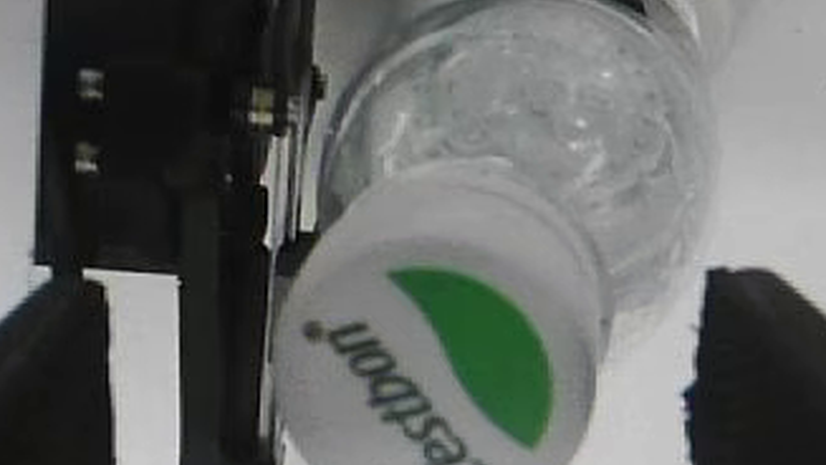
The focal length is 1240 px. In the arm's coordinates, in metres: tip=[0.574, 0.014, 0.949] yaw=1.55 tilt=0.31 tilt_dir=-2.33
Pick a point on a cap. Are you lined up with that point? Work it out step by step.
Cap: pixel (445, 347)
Going straight down, the gripper lands at: (405, 368)
Error right in the image: about 0.006 m
Error up in the image: about 0.008 m
Image right, in the arm's axes = (cos(yaw), sin(yaw)) = (cos(1.55), sin(1.55)) = (0.021, 1.000)
Image up, in the arm's axes = (-sin(yaw), cos(yaw)) = (-1.000, 0.021)
Move = error right * image right + error up * image up = 0.006 * (0.021, 1.000) + 0.008 * (-1.000, 0.021) = (-0.008, 0.006) m
Goal = tip + move = (0.574, 0.014) + (-0.008, 0.006) = (0.566, 0.020) m
Distance to move = sqrt((-0.008)^2 + 0.006^2) = 0.010 m
Lined up (within 0.02 m)? 0.010 < 0.02, so yes
